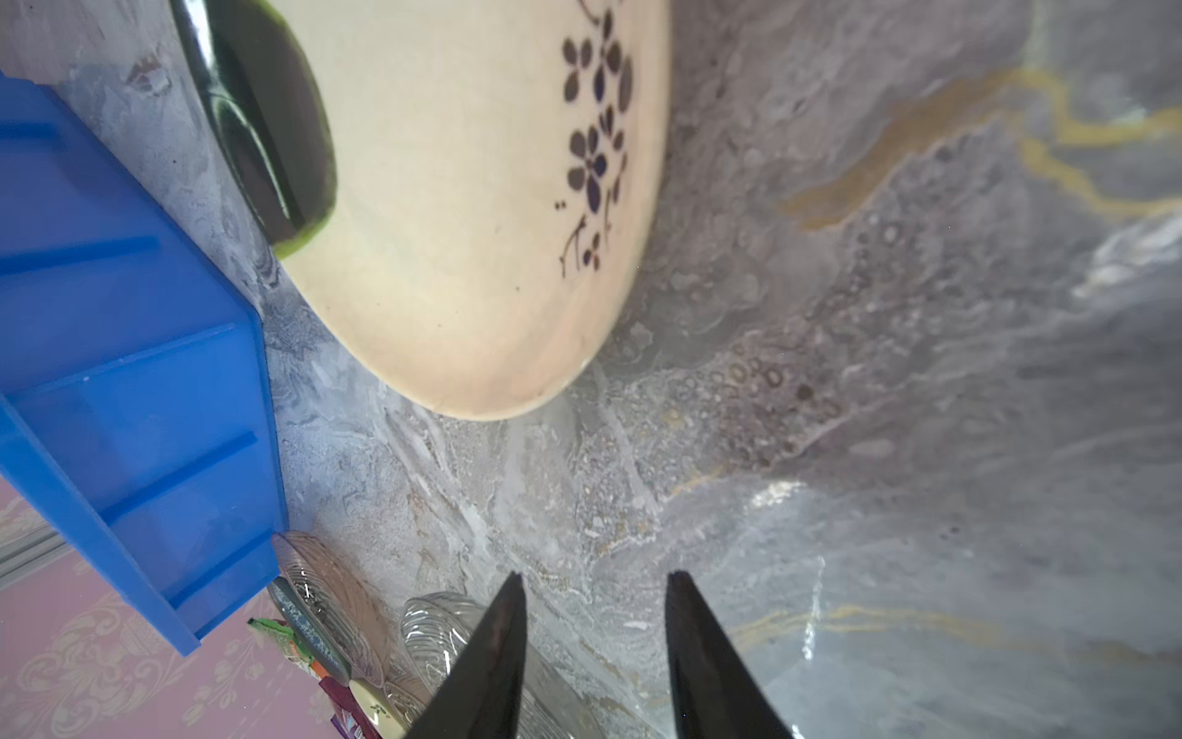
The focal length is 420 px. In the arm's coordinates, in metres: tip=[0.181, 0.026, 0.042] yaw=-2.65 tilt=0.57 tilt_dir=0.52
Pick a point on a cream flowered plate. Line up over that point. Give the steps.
Cream flowered plate: at (460, 223)
Where the gripper would land: (653, 497)
Gap right in the picture ≈ -0.059 m
Gap up in the picture ≈ 0.067 m
Picture right, in the arm's axes = (cos(yaw), sin(yaw)) = (cos(-2.65), sin(-2.65)) = (-0.882, -0.472)
Picture up, in the arm's axes = (-sin(yaw), cos(yaw)) = (0.472, -0.882)
Move = gap right * picture right + gap up * picture up = -0.059 * (-0.882, -0.472) + 0.067 * (0.472, -0.882) = (0.084, -0.031) m
Target = tip + move = (0.181, 0.026) + (0.084, -0.031) = (0.265, -0.005) m
Length of the move = sqrt(0.084^2 + (-0.031)^2) = 0.090 m
Lined up before the move (within 0.02 m)? 0.090 >= 0.02, so no
